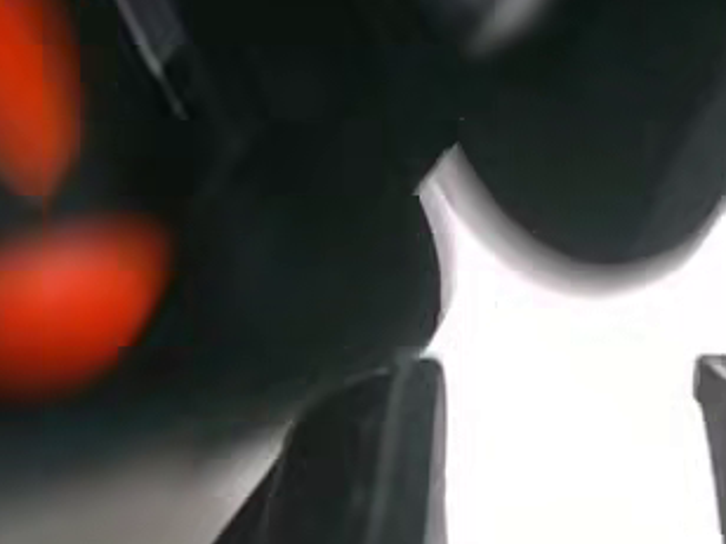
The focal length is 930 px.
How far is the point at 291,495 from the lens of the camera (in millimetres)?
68

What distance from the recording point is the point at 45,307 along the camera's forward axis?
0.339 ft

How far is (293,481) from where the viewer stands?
69 millimetres

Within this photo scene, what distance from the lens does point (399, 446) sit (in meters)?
0.071
